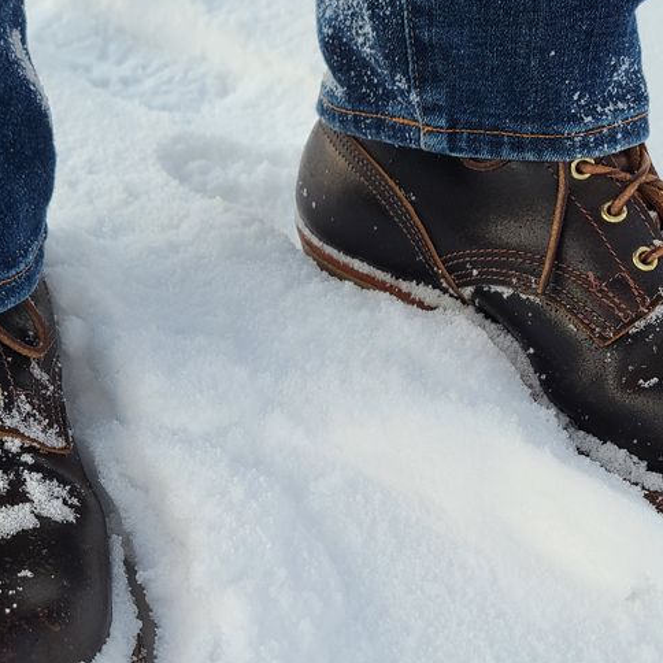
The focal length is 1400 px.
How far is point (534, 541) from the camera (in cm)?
55.1
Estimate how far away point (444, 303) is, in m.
0.639
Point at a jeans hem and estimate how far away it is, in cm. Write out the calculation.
Location: (489, 134)
Endpoints: (318, 115), (641, 141)
Apparent size = sqrt((641 - 318)**2 + (141 - 115)**2) = 324 px
Physical size ~ 13.4 cm
Depth = focal length * physical size / apparent size = 1400 * 13.4 / 324 = 57.9 cm
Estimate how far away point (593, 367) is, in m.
0.585
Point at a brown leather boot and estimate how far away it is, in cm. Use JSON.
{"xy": [647, 351], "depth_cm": 57.3}
